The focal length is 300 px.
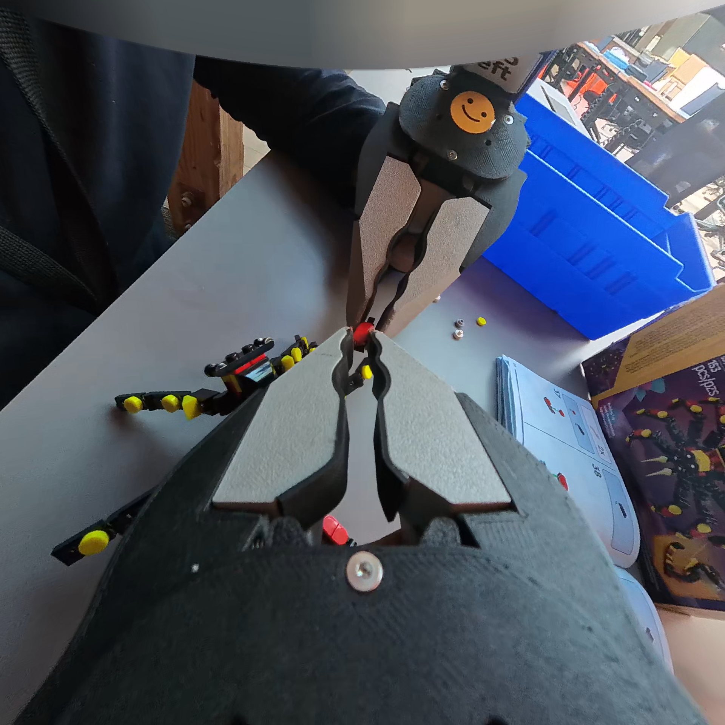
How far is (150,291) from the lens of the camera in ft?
0.62

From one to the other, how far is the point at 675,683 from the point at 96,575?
173 mm

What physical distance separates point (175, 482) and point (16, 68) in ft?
0.60

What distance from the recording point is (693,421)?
21.0cm

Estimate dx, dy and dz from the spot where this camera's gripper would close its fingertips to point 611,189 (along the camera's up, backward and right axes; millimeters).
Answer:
(213, -246, 327)

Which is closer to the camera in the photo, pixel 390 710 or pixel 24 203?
pixel 390 710

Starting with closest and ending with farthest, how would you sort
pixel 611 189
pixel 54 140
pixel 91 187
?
1. pixel 54 140
2. pixel 91 187
3. pixel 611 189

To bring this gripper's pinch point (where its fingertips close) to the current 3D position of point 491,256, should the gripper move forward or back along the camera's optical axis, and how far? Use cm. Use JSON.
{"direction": "forward", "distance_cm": 19.3}

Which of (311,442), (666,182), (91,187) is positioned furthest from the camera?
(666,182)

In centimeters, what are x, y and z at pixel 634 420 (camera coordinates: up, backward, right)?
(-4.7, -24.6, 22.0)

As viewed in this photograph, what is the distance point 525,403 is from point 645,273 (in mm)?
176

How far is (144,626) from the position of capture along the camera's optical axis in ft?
0.14

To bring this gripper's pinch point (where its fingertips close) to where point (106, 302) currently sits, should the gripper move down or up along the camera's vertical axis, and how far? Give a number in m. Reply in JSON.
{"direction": "up", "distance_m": 0.023}

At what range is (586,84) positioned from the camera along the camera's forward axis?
3.95 m

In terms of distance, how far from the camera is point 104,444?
14.2cm

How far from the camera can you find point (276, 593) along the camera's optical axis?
47 millimetres

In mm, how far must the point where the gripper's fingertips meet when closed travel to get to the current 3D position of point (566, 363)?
259

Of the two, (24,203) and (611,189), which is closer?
(24,203)

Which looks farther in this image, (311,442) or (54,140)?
(54,140)

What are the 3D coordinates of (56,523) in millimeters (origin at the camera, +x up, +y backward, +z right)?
(-66, -124, -124)

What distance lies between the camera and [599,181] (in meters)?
0.40

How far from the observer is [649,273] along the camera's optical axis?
0.891 ft

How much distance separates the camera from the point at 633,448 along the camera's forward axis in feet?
0.79

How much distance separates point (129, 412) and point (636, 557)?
32.2cm

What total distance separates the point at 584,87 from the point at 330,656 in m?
6.10

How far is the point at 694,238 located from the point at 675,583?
347 millimetres

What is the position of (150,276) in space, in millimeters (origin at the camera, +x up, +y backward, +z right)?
(54, -193, -134)
